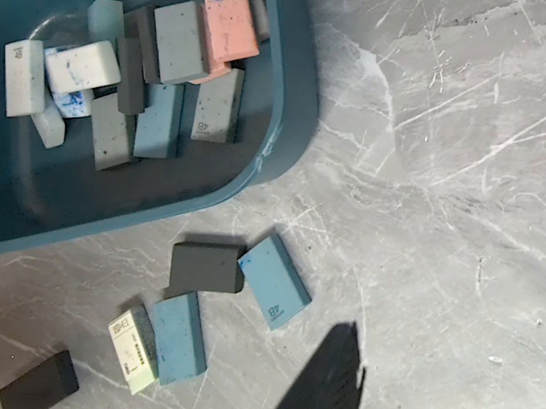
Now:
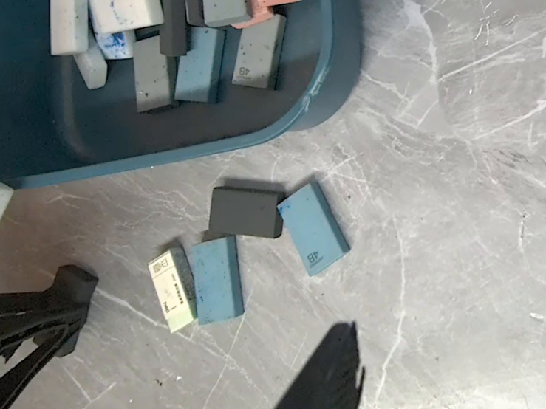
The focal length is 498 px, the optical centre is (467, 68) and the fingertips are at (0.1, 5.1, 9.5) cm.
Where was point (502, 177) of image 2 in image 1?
[459, 222]
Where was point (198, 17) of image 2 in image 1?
[154, 76]
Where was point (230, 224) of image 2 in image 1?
[190, 280]
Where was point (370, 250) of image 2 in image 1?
[331, 300]
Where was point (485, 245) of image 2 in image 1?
[443, 291]
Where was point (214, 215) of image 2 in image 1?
[175, 271]
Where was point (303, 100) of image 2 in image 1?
[258, 156]
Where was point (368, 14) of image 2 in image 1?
[325, 65]
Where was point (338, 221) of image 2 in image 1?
[299, 273]
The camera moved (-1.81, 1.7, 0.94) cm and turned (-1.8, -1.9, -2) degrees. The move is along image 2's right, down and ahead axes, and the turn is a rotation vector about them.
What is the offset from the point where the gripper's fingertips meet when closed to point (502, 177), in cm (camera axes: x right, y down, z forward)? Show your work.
Same point in image 1: (459, 222)
Lens distortion: small
Corrected for the turn = (459, 222) rotated by (1.8, 1.9, 2) degrees = (470, 205)
Parallax in x = 470 - 502 = -32 px
Pixels from centre = 470 - 467 = 3 px
Depth = (focal length * move right - pixels from centre * move ahead) / parallax = (498 * (-1.81) - 3 * 0.94) / (-32) = (-901.38 - 2.82) / (-32) = -904.2 / (-32) = 28.3 cm
Right of the camera ≈ 2.0 cm
Down from the camera ≈ 5.8 cm
Offset = (right, down, depth) - fingertips = (2.0, 5.8, 28.3) - (0.1, 5.1, 9.5) = (1.9, 0.7, 18.8) cm
Between the fingers? no
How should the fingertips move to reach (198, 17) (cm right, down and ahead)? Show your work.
Same point in image 1: (154, 76)
Lens distortion: small, but non-square pixels can throw off triangulation
Depth ≈ 29.5 cm
Right of the camera ≈ -16.0 cm
Down from the camera ≈ -2.8 cm
Offset = (right, down, depth) - fingertips = (-16.0, -2.8, 29.5) - (0.1, 5.1, 9.5) = (-16.1, -7.9, 20.0) cm
Between the fingers? no
